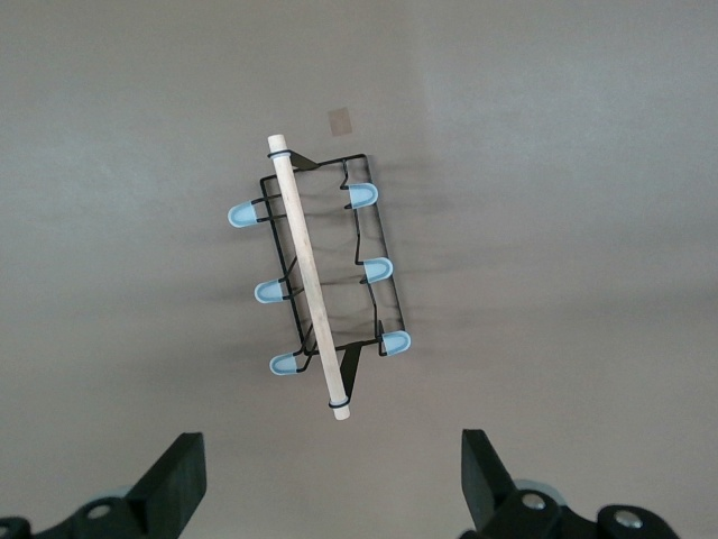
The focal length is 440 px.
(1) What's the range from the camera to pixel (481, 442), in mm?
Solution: Approx. 137 mm
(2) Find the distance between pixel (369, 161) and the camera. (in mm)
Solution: Approx. 515 mm
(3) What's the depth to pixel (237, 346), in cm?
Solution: Approx. 56.4 cm
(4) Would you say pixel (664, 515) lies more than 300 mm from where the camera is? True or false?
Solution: True
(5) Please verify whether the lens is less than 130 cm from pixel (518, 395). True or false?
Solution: True
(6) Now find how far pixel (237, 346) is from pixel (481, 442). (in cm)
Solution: Approx. 47.4 cm
